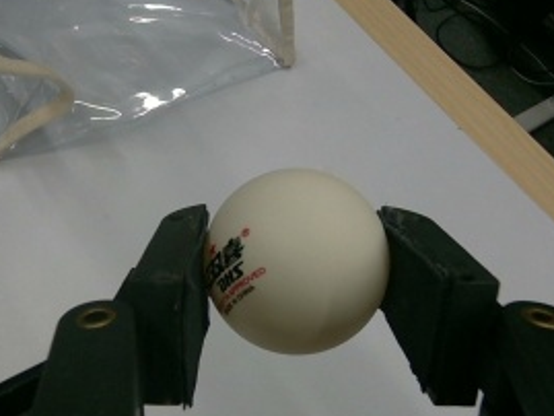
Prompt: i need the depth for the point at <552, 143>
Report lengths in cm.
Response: 142.2 cm

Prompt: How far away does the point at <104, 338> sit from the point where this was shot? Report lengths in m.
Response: 0.061 m

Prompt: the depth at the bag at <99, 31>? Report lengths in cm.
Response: 34.7 cm

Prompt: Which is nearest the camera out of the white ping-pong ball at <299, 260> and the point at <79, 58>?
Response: the white ping-pong ball at <299, 260>

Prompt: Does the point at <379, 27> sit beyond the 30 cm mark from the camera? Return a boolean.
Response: true

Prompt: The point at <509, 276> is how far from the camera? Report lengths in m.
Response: 0.329 m

